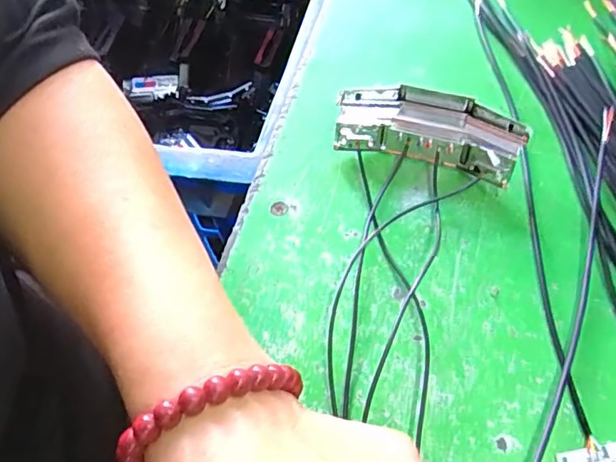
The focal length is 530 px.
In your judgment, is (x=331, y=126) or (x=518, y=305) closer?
(x=518, y=305)

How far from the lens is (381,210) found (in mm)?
278

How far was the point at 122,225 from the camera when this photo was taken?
19.7 centimetres

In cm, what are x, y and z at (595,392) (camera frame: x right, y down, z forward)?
(12.1, 6.8, 22.4)

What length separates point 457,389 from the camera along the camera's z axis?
0.756 ft

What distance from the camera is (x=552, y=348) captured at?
9.38 inches

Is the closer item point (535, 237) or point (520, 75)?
point (535, 237)

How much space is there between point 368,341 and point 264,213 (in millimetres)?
90

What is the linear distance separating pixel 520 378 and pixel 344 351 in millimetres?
77

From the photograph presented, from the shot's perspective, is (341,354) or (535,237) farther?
(535,237)

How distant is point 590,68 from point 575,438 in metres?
0.221

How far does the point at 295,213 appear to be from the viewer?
285 mm

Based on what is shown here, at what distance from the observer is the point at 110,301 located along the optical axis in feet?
0.590

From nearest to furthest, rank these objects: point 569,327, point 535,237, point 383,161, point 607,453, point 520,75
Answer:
point 607,453, point 569,327, point 535,237, point 383,161, point 520,75

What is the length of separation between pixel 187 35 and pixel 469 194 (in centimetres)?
69.4

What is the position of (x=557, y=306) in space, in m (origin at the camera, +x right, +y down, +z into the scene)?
(0.116, 0.035, 0.248)

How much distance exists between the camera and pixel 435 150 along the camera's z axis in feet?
0.949

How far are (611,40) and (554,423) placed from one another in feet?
0.816

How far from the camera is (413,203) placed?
0.915 feet

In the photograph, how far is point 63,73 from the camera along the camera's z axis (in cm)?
22.9

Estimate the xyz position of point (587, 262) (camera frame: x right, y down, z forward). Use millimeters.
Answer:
(134, 15, 257)

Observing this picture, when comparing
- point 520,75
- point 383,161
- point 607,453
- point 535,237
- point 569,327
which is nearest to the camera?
point 607,453
